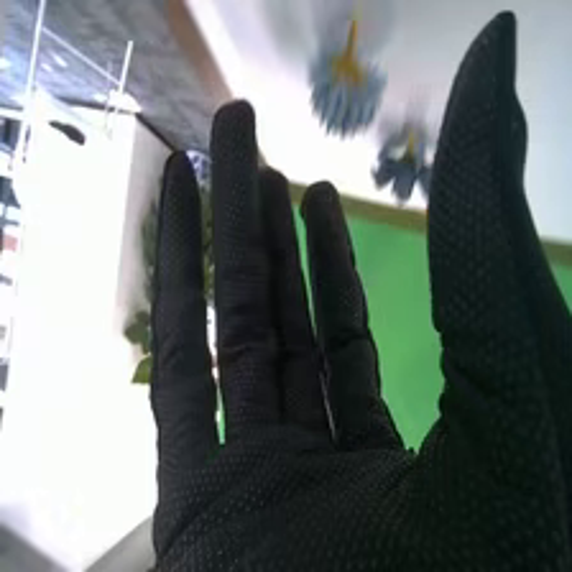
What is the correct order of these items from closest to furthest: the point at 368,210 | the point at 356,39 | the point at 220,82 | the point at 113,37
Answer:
the point at 356,39
the point at 220,82
the point at 368,210
the point at 113,37

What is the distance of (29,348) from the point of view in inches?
98.24

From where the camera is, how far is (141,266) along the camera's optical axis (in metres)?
2.727

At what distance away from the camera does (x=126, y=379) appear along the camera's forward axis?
2.739 m

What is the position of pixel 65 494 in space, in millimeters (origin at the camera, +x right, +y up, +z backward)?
(-1994, -1054, -2549)

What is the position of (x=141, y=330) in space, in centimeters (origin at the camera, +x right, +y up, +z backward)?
(-143.5, -25.6, -280.4)

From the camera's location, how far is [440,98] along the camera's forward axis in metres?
0.150

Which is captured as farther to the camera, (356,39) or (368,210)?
(368,210)

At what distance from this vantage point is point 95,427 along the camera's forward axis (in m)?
2.596

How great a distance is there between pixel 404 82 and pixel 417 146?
0.049m

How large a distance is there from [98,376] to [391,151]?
9.898 ft

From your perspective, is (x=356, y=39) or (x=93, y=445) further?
(x=93, y=445)

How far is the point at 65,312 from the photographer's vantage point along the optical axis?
2.455 m

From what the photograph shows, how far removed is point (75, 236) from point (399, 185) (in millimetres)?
2900

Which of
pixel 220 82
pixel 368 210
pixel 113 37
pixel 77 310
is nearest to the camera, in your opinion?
pixel 220 82

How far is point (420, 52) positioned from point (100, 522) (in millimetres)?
3400

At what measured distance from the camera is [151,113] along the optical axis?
2.501m

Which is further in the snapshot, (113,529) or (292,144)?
(113,529)

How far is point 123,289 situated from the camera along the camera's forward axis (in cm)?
261.8

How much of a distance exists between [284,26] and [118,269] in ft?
9.381

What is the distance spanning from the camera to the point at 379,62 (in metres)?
0.139

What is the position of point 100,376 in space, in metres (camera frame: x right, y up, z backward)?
(-1.697, -0.470, -2.586)

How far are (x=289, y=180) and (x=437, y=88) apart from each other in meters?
0.177
